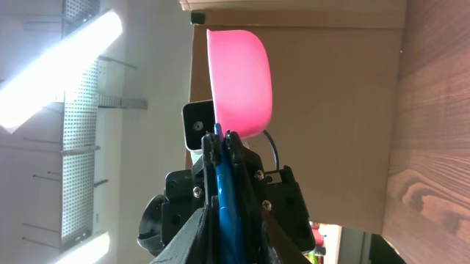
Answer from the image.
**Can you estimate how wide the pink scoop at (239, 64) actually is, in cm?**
3.3

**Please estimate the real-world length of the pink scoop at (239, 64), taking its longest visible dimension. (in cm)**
6.2

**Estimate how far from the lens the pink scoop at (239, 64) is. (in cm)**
12.9

